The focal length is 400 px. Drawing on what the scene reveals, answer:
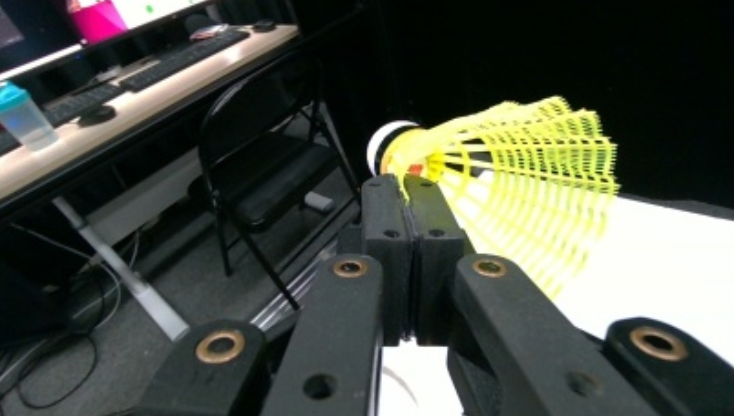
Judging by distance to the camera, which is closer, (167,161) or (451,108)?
(451,108)

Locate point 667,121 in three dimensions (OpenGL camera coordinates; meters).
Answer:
(0.767, 0.222, -0.997)

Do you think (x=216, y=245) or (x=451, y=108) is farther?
(x=216, y=245)

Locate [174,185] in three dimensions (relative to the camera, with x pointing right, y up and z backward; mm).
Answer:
(-773, 92, -1585)

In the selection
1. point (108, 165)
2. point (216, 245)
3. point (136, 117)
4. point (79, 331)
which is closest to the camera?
point (108, 165)

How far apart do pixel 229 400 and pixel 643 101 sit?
124.2cm

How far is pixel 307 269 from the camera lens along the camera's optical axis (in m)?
1.439

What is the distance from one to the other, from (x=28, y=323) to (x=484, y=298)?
5.804 feet

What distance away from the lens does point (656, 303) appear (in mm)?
415

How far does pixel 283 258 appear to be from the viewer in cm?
155.5

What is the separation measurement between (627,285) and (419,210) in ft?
1.478

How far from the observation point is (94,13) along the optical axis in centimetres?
126.5

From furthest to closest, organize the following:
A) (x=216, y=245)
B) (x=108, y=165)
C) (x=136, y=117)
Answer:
1. (x=216, y=245)
2. (x=136, y=117)
3. (x=108, y=165)

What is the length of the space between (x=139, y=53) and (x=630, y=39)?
1669mm

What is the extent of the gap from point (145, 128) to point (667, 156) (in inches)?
52.32

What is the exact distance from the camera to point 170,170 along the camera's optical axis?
5.178 ft

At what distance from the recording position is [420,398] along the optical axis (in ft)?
1.304

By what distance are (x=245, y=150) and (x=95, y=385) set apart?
0.935m

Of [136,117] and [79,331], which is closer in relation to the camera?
[136,117]

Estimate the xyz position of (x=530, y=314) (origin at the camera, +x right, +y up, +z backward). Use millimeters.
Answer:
(26, -17, -62)

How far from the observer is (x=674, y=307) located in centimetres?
40.7

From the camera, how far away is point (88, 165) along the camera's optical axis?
842 mm

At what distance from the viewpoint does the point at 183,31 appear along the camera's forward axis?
1.505 m
